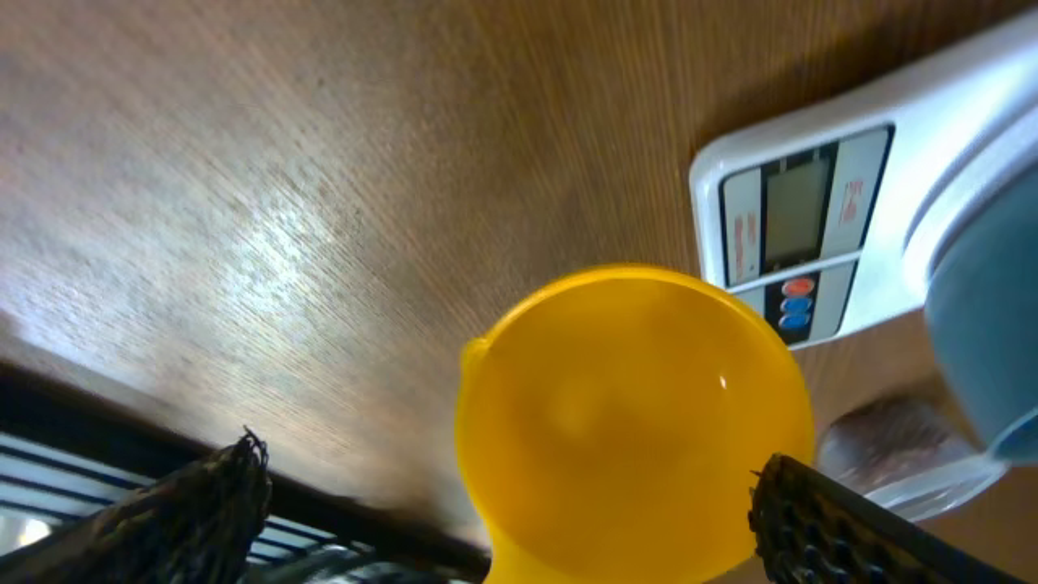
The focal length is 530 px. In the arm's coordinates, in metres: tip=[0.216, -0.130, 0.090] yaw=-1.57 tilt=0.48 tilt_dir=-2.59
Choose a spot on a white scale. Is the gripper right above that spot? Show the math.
White scale: at (840, 188)
Spot straight below the gripper: (429, 152)
Offset right in the image ≈ 0.141 m
Offset up in the image ≈ -0.023 m
Image right, in the arm's axes = (cos(yaw), sin(yaw)) = (cos(-1.57), sin(-1.57)) = (0.001, -1.000)
Image up, in the arm's axes = (-sin(yaw), cos(yaw)) = (1.000, 0.001)
Move = offset right × image right + offset up × image up = 0.141 × (0.001, -1.000) + (-0.023) × (1.000, 0.001) = (-0.023, -0.141) m
Target = tip + move = (0.216, -0.130) + (-0.023, -0.141) = (0.193, -0.271) m
Length of the move = √((-0.023)² + (-0.141)²) = 0.143 m
Lined up (within 0.02 m)? 0.143 ≥ 0.02, so no
